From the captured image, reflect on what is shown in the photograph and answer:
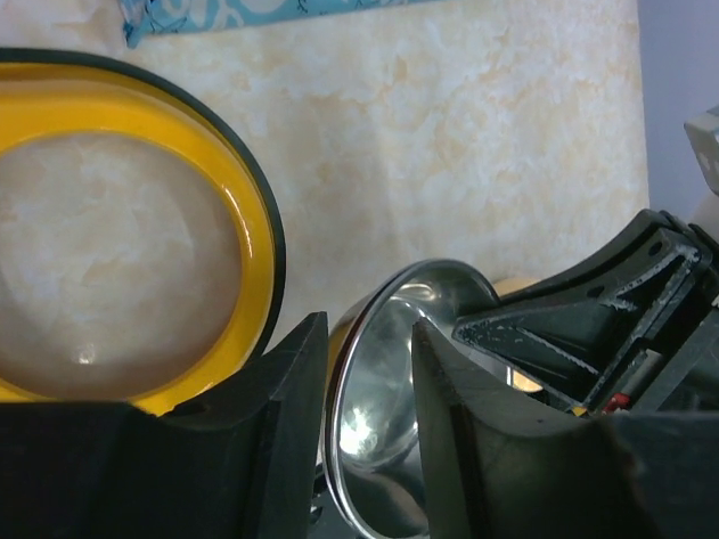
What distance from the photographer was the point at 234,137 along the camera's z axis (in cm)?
27.8

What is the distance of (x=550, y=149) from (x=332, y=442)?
1.391 feet

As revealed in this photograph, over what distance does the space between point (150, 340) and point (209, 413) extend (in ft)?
0.699

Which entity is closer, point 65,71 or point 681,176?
point 65,71

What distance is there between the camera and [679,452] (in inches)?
1.22

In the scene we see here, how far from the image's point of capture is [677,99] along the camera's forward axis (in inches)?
24.03

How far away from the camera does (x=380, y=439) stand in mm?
244

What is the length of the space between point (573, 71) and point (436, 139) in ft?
0.772

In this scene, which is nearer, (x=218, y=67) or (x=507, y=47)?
(x=218, y=67)

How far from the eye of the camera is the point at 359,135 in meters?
0.335

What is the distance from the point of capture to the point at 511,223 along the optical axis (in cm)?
44.4

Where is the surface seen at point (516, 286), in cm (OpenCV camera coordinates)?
(14.8, 1.6, 41.8)

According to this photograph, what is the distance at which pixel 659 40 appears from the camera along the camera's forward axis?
582 millimetres

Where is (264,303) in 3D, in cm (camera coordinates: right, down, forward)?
(-5.5, 2.0, 26.1)

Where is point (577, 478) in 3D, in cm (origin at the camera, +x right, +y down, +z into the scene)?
(1.7, 1.6, 3.4)

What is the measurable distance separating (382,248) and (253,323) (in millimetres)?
134

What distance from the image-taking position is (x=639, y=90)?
58.6cm

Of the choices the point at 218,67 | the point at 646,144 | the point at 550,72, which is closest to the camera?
the point at 218,67

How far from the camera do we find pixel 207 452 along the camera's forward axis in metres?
0.047

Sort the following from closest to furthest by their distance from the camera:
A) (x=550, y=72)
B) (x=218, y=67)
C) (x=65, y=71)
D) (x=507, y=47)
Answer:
(x=65, y=71) → (x=218, y=67) → (x=507, y=47) → (x=550, y=72)

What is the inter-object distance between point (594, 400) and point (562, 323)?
0.143 feet

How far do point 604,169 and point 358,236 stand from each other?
1.240 feet
